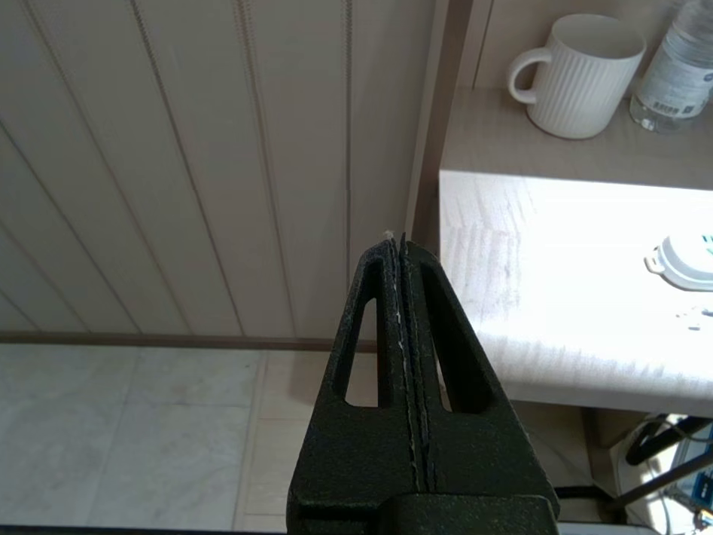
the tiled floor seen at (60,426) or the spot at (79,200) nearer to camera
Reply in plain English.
Of the tiled floor seen at (60,426) and the spot at (79,200), the one in front from the camera's view is the spot at (79,200).

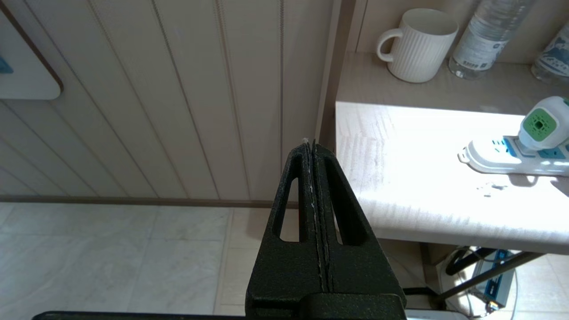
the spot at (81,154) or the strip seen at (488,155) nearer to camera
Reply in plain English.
Of the spot at (81,154) and the strip seen at (488,155), the one in front from the camera's view is the strip seen at (488,155).

